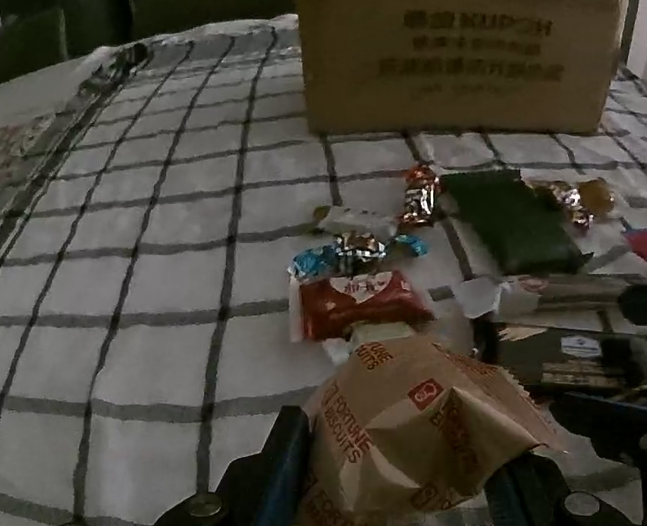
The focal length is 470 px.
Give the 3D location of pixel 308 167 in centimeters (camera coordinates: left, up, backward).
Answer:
(1.1, 6.2, -30.1)

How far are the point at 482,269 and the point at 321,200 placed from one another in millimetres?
103

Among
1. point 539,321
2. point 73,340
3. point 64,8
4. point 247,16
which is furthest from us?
point 64,8

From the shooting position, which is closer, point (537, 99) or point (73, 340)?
point (73, 340)

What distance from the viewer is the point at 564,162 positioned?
287 millimetres

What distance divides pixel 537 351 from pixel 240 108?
32.3cm

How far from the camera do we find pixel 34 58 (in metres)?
0.738

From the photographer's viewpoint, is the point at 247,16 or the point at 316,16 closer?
the point at 316,16

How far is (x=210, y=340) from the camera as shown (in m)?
0.203

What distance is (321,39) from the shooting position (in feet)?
0.914

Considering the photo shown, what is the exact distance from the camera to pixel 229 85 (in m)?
0.441

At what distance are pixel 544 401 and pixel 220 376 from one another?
131 millimetres

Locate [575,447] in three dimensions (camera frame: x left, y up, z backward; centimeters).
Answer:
(-9.1, -6.7, -14.3)

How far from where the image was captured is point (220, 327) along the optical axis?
8.18 inches

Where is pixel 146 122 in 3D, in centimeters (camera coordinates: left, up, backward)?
(16.7, 13.0, -39.9)

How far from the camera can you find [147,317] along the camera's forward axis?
21.7 centimetres

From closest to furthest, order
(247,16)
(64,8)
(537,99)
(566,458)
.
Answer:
(566,458), (537,99), (247,16), (64,8)

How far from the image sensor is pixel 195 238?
259 millimetres

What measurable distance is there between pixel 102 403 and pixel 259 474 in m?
0.130

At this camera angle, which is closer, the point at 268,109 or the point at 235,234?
the point at 235,234

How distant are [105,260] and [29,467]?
0.129 meters

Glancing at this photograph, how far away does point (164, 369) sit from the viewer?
19.4cm

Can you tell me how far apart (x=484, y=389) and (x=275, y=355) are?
4.30 inches
